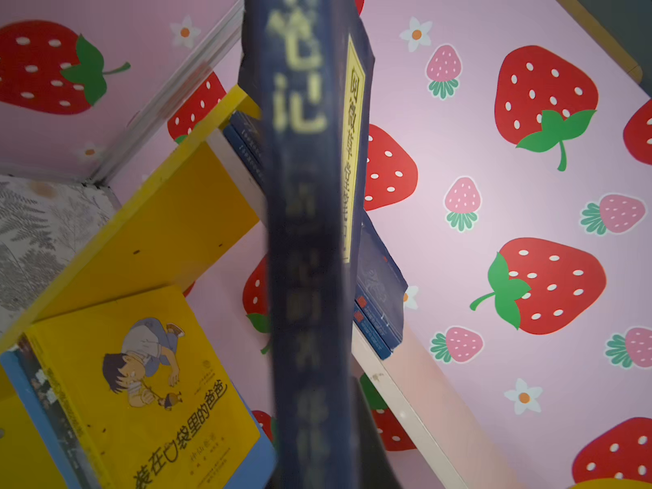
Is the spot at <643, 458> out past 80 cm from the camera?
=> no
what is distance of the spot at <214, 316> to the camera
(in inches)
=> about 25.5 in
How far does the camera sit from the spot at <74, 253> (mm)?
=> about 508 mm
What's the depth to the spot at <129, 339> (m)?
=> about 0.290 m
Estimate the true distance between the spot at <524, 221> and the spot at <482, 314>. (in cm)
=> about 18.1 cm
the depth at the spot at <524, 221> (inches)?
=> about 19.7 in
